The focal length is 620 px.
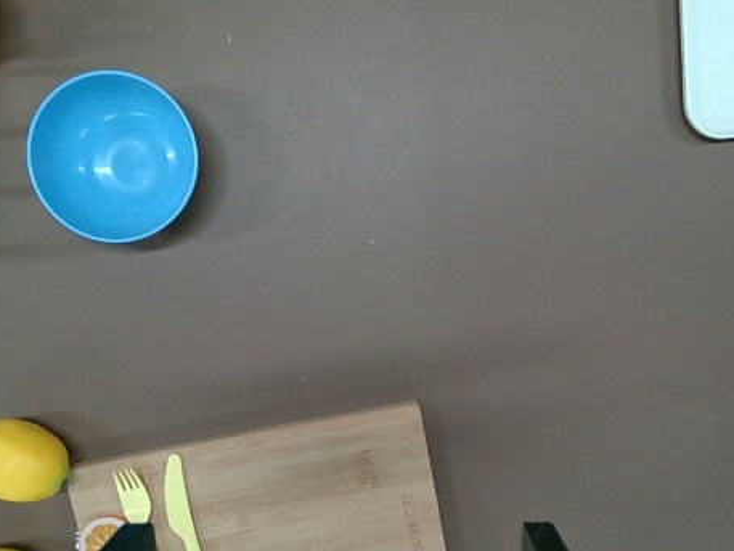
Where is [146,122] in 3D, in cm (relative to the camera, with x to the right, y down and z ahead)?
(-18.7, -12.9, 53.7)

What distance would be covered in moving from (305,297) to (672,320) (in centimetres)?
34.1

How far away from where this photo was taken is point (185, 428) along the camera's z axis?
573mm

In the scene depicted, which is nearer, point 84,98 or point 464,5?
point 84,98

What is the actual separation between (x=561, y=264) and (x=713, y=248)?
144 mm

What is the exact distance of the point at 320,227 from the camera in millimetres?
562

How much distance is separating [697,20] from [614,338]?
0.960 ft

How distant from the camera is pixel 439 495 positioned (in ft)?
1.906

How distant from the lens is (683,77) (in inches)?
21.87

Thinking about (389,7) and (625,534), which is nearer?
(389,7)

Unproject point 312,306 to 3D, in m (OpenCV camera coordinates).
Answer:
(-0.049, 0.028, 0.567)

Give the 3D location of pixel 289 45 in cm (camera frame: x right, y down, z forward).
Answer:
(-6.7, -19.9, 55.0)

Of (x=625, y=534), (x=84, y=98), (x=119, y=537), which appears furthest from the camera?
(x=625, y=534)

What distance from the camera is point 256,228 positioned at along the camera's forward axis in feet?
1.841

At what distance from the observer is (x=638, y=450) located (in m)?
0.581

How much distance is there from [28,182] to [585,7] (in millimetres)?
515

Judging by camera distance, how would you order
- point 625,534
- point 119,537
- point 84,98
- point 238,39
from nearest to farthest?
point 119,537
point 84,98
point 238,39
point 625,534

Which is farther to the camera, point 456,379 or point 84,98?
point 456,379

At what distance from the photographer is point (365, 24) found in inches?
21.65

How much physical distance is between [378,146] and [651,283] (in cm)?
28.1

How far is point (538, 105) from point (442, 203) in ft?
0.399

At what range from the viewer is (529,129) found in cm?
55.8

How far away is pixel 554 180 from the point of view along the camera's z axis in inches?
22.12
